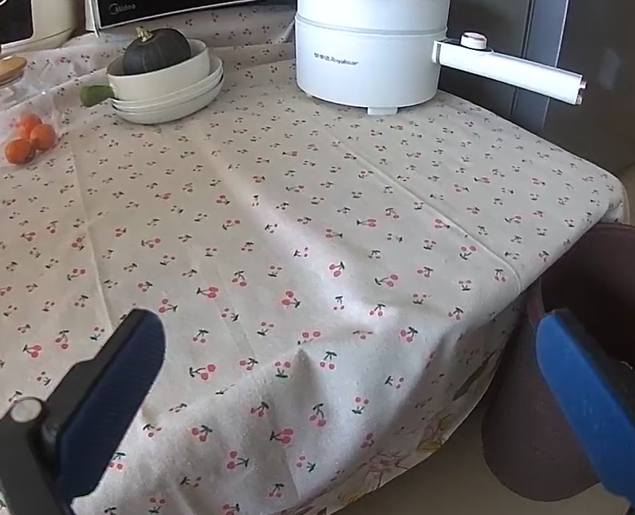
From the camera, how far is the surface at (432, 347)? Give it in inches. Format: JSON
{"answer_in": 11.9}
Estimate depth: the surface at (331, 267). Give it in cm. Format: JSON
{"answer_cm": 35.6}
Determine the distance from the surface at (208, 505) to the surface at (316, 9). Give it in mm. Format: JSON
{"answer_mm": 555}
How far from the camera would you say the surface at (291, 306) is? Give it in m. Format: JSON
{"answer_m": 0.340}
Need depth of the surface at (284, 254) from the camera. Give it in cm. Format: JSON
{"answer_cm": 38.4}
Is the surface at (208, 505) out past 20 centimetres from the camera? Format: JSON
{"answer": true}
